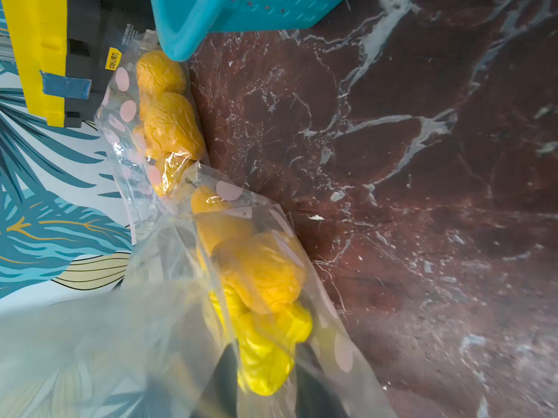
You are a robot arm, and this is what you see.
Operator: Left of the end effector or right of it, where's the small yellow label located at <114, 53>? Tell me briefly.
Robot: Left!
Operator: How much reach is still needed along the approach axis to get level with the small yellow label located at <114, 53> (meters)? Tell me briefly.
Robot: 0.327 metres more.
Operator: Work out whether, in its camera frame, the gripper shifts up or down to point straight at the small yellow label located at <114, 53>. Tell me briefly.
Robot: Needs to go up.
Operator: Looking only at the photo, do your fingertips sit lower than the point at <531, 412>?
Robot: No.
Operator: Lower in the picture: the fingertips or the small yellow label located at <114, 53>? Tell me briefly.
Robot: The fingertips are lower in the picture.
